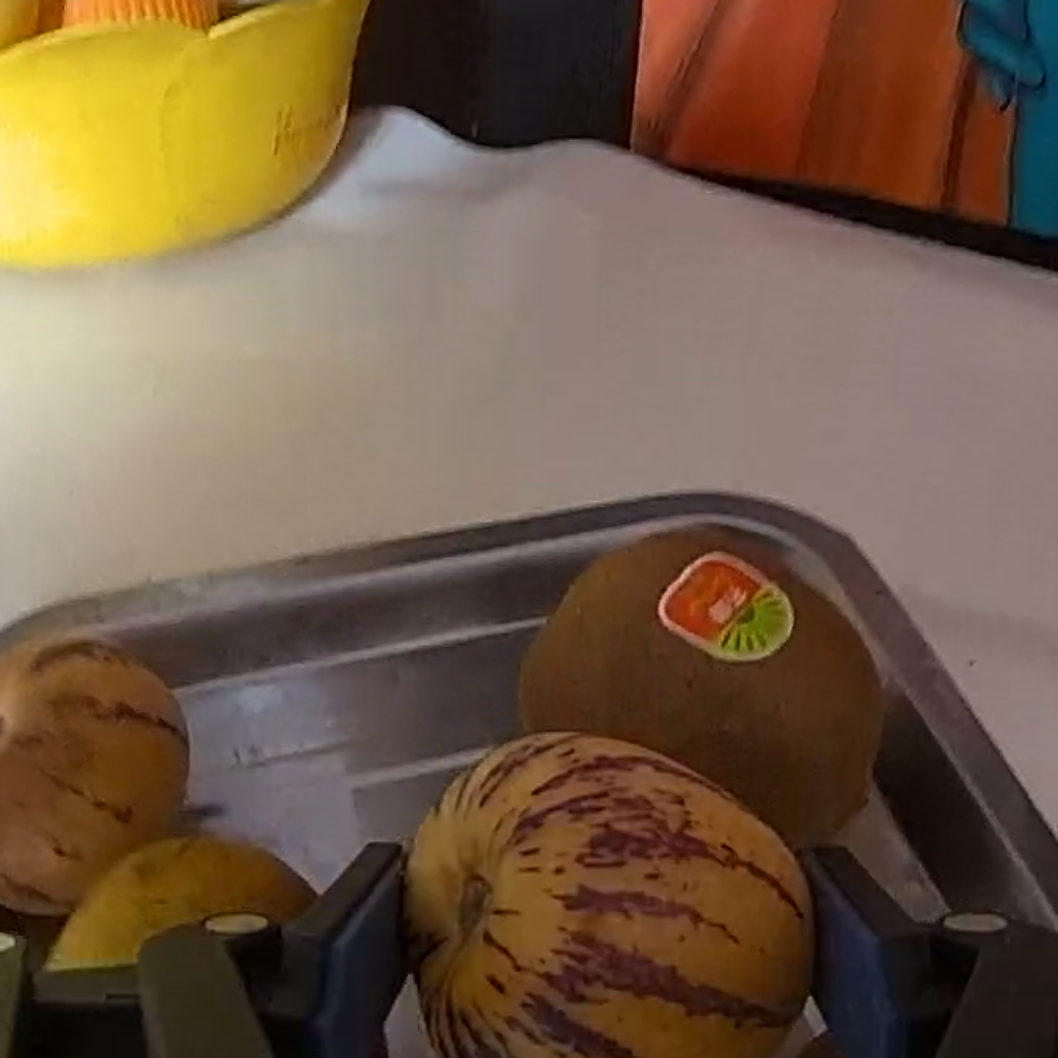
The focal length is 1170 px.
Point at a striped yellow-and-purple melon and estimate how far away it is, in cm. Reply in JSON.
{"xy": [606, 923], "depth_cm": 11.7}
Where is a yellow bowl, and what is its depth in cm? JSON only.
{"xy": [83, 143], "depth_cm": 31.2}
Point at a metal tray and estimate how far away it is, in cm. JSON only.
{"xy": [336, 682], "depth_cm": 23.9}
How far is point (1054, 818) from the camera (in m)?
0.221
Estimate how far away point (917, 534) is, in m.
0.297
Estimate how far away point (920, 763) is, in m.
0.218
